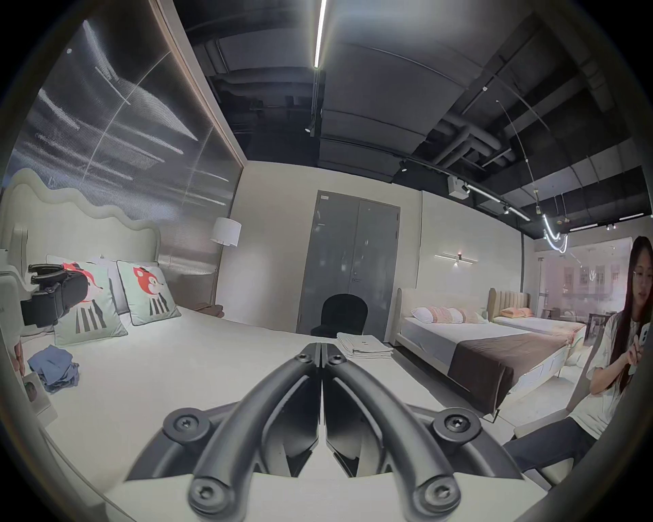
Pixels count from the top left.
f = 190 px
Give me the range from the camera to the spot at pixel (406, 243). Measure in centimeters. It's about 312.0 centimeters away.
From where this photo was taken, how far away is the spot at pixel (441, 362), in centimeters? 158.4 centimeters from the camera.
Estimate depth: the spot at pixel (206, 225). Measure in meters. About 2.254 meters from the camera.
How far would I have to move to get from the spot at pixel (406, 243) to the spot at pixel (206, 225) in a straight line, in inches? They're about 122.3 inches apart.
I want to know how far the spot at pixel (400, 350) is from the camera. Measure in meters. It's roughly 2.692 meters from the lens.
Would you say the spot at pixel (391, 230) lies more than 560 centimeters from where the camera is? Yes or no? No.
